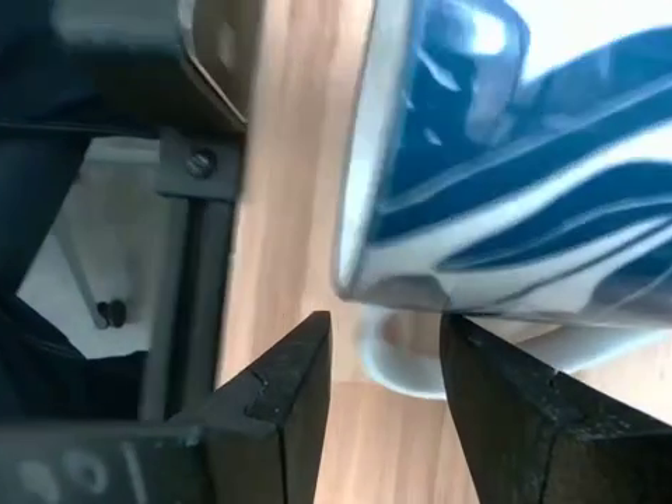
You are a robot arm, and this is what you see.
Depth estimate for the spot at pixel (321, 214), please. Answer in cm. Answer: The depth is 14.3 cm.
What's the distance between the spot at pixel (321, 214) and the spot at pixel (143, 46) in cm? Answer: Straight line: 6.9 cm.
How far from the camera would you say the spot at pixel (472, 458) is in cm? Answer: Estimated at 8.4 cm.
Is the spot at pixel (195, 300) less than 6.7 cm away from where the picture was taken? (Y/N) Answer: N
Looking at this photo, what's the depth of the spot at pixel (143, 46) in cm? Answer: The camera is 9.1 cm from the spot at pixel (143, 46).
